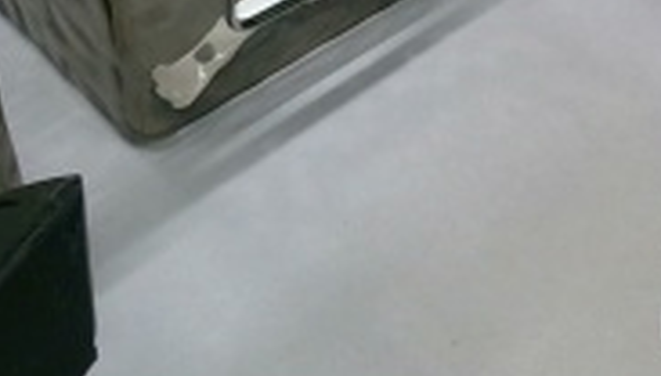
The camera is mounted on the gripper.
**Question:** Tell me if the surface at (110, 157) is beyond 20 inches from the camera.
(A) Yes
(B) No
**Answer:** (B) No

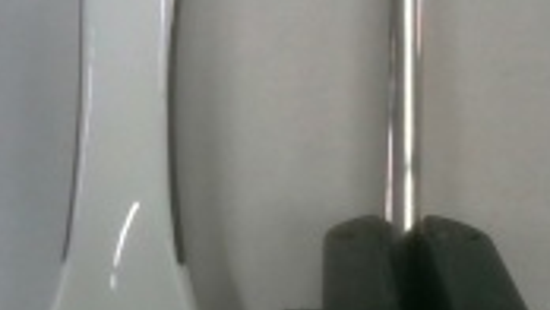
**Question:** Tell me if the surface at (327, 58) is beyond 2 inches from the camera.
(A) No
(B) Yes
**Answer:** (B) Yes

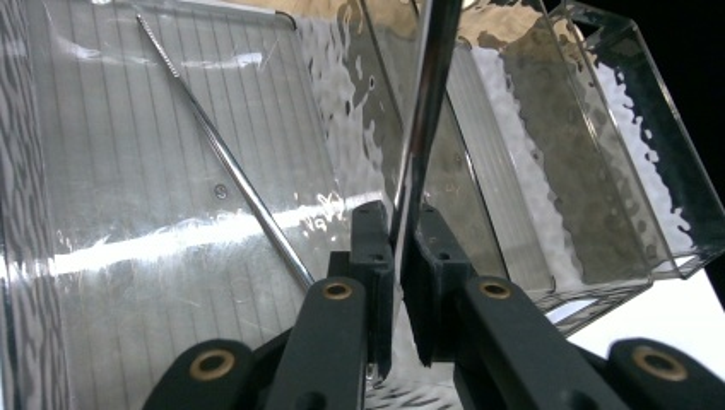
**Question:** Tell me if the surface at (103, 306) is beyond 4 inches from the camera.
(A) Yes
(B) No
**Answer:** (A) Yes

